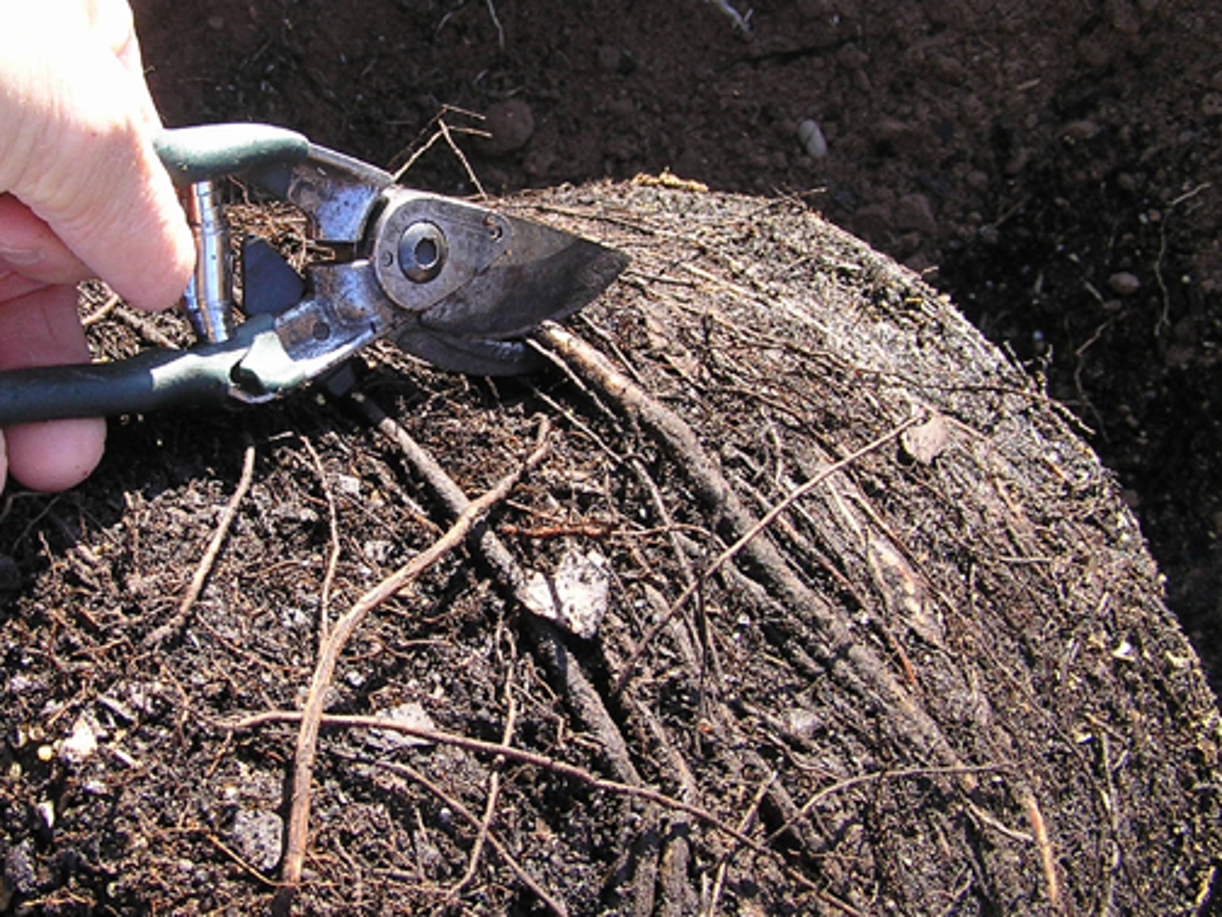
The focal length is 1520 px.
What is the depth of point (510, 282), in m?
0.34
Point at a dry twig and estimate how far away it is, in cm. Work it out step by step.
Position in the image: (338, 648)
Opposite edges: (275, 915), (541, 420)
Apparent size = √((541 − 275)² + (915 − 420)²) = 562 px
Real size ≈ 11.0 cm
Depth = focal length × real size ÷ apparent size = 1520 × 11.0 ÷ 562 = 29.8 cm
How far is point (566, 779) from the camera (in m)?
0.31
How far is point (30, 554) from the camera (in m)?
0.31
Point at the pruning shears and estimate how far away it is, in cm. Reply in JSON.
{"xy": [272, 323], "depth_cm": 33.3}
